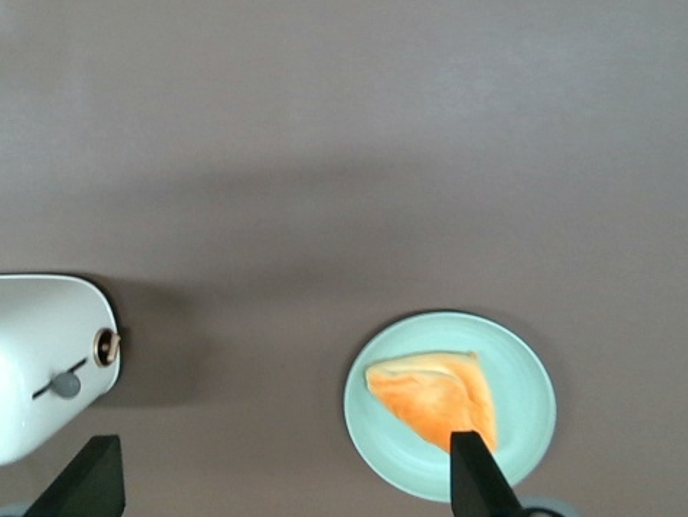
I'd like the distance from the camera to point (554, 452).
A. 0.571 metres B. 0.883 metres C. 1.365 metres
A

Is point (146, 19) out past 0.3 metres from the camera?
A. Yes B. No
A

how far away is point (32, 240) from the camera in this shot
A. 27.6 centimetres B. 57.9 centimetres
B

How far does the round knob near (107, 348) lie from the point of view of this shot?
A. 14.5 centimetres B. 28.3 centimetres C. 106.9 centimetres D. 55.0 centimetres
D

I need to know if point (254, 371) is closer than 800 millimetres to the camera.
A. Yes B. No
A

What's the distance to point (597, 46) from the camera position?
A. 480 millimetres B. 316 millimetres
A

